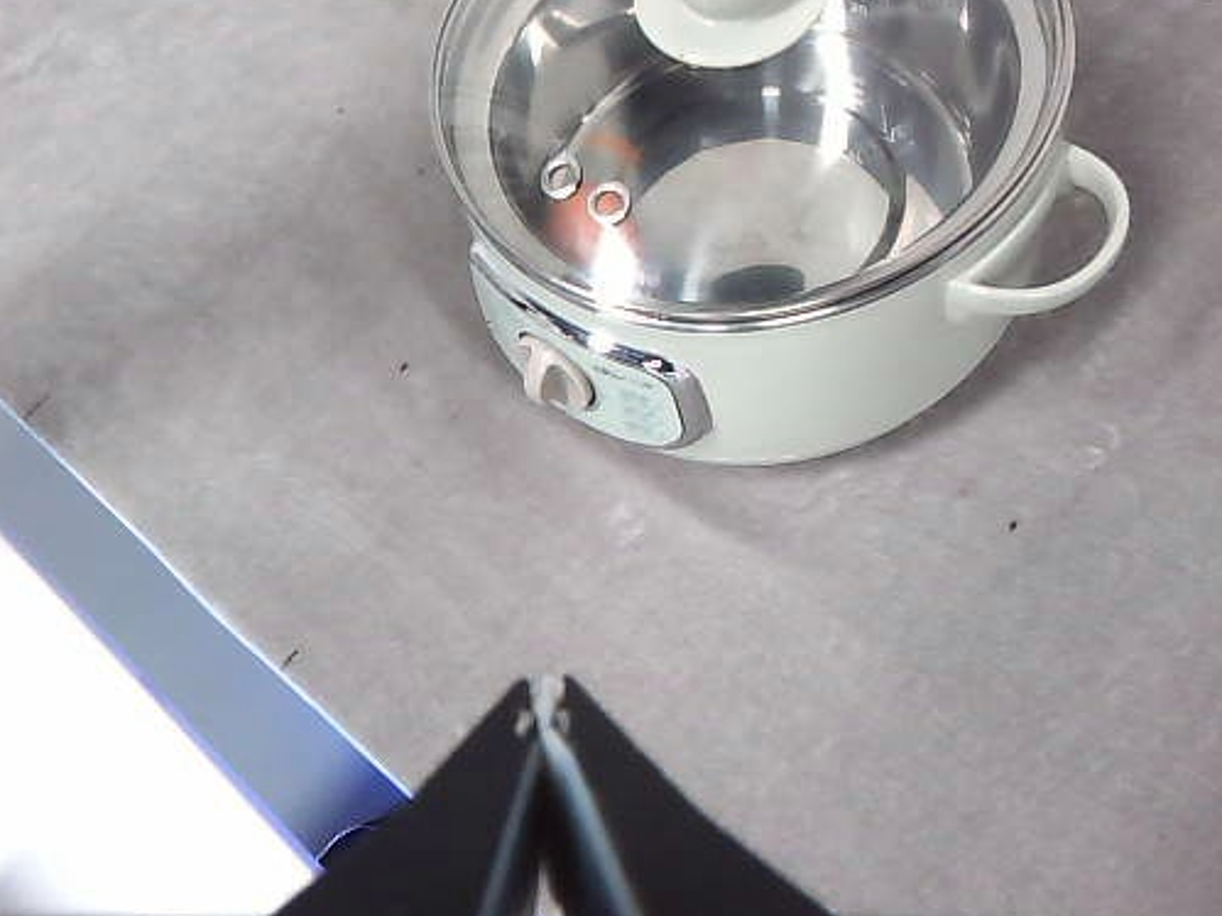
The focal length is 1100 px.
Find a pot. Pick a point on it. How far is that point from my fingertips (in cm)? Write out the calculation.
Where the fingertips would meet: pixel (544, 706), depth ~ 13.4 cm
Pot: pixel (784, 412), depth ~ 43.3 cm
Forward = object depth - fingertip depth = 43.3 - 13.4 = 29.9 cm
Right of the fingertips ~ 9.4 cm
Down from the fingertips ~ -5.8 cm
Total distance = sqrt(forward**2 + right**2 + down**2) = sqrt(29.9**2 + 9.4**2 + (-5.8)**2) = 31.9 cm
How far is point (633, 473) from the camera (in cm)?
51.8
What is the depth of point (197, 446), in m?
0.575
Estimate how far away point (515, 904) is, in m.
0.102
